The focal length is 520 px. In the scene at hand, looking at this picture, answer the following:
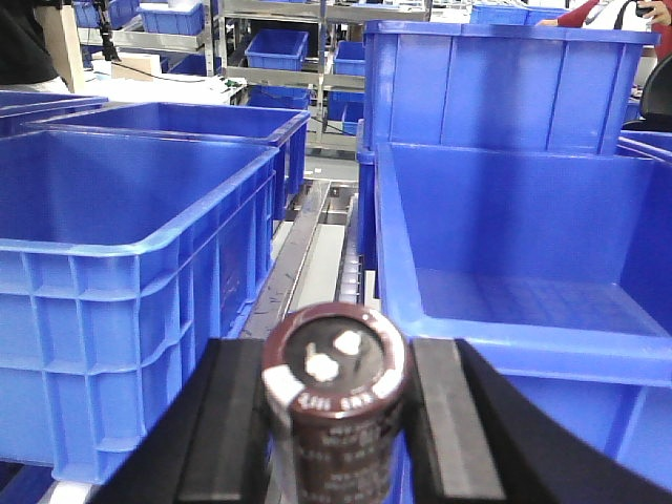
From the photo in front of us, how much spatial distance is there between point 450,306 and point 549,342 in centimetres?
38.7

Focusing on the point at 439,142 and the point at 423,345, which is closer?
the point at 423,345

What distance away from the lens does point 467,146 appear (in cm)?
64.7

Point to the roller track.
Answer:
(315,242)

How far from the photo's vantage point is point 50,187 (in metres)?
0.67

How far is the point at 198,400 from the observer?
0.294ft

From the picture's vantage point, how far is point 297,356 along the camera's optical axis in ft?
0.32

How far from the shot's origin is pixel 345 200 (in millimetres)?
1126

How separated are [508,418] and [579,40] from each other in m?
0.62

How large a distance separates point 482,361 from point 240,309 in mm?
458

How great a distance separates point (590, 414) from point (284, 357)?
0.19m

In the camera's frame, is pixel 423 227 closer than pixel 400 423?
No

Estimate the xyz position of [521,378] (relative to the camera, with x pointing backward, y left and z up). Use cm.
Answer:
(-21.9, -7.8, -6.0)

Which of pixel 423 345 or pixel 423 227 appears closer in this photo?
pixel 423 345

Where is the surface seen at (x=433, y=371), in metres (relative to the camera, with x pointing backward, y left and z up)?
(-0.100, -0.019, -0.026)

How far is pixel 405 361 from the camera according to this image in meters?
0.10

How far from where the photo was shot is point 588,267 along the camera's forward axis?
2.117 ft

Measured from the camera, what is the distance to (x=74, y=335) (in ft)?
0.96

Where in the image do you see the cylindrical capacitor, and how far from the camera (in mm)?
(334, 362), 97 mm

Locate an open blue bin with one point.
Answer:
(525, 252)
